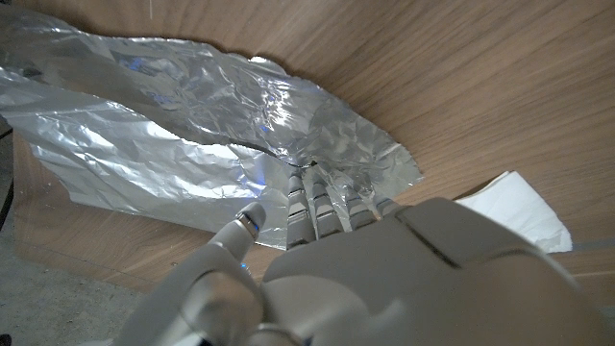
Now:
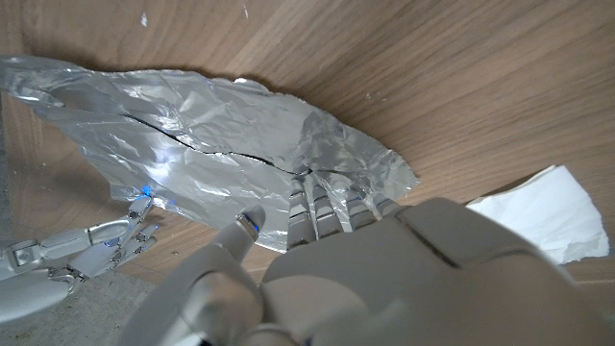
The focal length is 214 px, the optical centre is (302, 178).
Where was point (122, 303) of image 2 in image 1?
[123, 316]
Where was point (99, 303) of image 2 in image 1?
[100, 317]
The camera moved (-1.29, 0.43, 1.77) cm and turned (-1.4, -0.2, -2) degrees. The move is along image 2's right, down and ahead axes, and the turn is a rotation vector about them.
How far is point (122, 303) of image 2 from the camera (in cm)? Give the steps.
Same point in image 1: (123, 316)
Lens distortion: small, but non-square pixels can throw off triangulation
Depth by eye ≈ 74.2 cm
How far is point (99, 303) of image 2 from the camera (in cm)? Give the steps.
Same point in image 1: (100, 317)
Lens distortion: small, but non-square pixels can throw off triangulation
Depth by eye ≈ 70.2 cm
